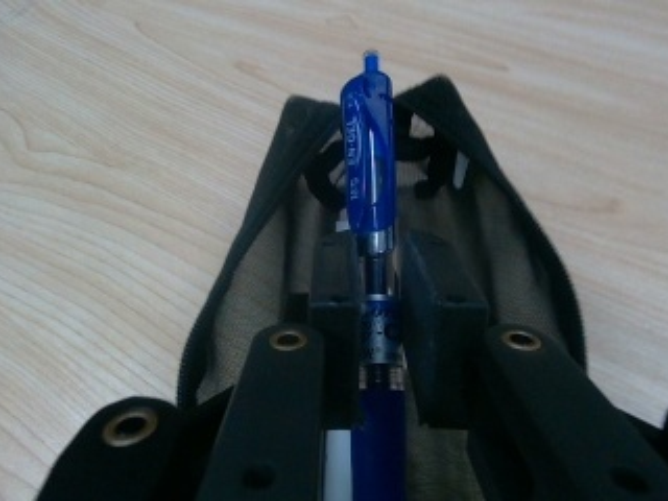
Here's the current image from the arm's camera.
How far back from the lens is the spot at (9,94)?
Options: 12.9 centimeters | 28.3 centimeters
28.3 centimeters
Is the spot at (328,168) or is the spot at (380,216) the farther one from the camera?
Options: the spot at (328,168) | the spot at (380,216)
the spot at (328,168)
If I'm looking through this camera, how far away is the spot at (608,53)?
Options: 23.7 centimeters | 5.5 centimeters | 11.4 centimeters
23.7 centimeters
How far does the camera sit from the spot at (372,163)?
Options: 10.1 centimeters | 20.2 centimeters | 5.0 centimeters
10.1 centimeters
